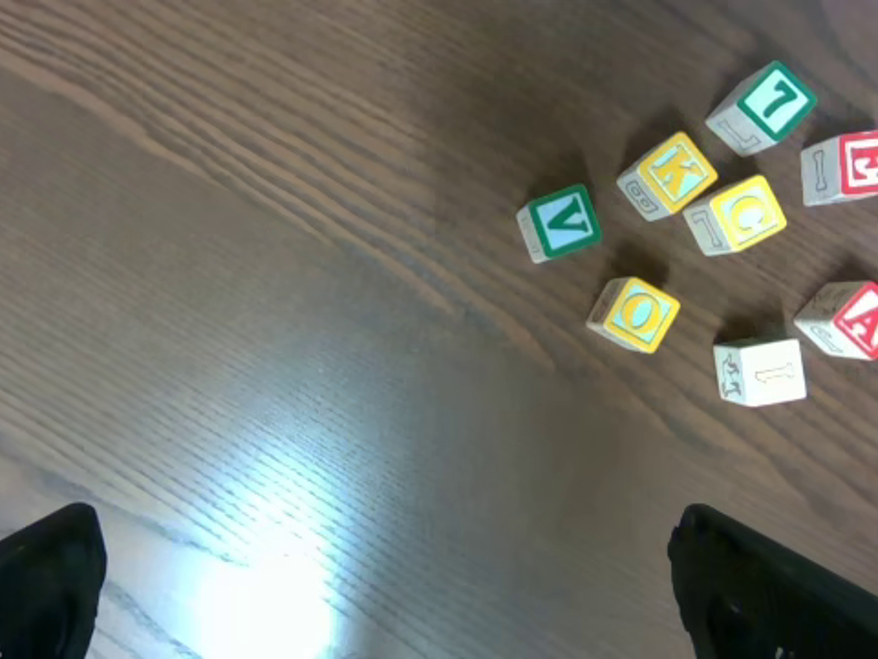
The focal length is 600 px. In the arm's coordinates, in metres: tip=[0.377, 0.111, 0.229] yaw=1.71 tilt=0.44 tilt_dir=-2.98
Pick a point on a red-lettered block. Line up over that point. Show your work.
Red-lettered block: at (849, 167)
Where the gripper would land: (383, 385)
Error right in the picture ≈ 0.229 m
Error up in the picture ≈ 0.114 m
Picture right, in the arm's axes = (cos(yaw), sin(yaw)) = (cos(1.71), sin(1.71)) = (-0.139, 0.990)
Picture up, in the arm's axes = (-sin(yaw), cos(yaw)) = (-0.990, -0.139)
Move = error right × picture right + error up × picture up = 0.229 × (-0.139, 0.990) + 0.114 × (-0.990, -0.139) = (-0.145, 0.211) m
Goal = tip + move = (0.377, 0.111) + (-0.145, 0.211) = (0.232, 0.322) m
Distance to move = √((-0.145)² + 0.211²) = 0.256 m
Lined up before moving (within 0.02 m)? 0.256 ≥ 0.02, so no
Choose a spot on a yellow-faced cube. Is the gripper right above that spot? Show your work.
Yellow-faced cube: at (736, 218)
Where the gripper would land: (383, 385)
Error right in the picture ≈ 0.174 m
Error up in the picture ≈ 0.089 m
Picture right, in the arm's axes = (cos(yaw), sin(yaw)) = (cos(1.71), sin(1.71)) = (-0.139, 0.990)
Picture up, in the arm's axes = (-sin(yaw), cos(yaw)) = (-0.990, -0.139)
Move = error right × picture right + error up × picture up = 0.174 × (-0.139, 0.990) + 0.089 × (-0.990, -0.139) = (-0.112, 0.160) m
Goal = tip + move = (0.377, 0.111) + (-0.112, 0.160) = (0.265, 0.271) m
Distance to move = √((-0.112)² + 0.160²) = 0.195 m
Lined up (within 0.02 m)? 0.195 ≥ 0.02, so no
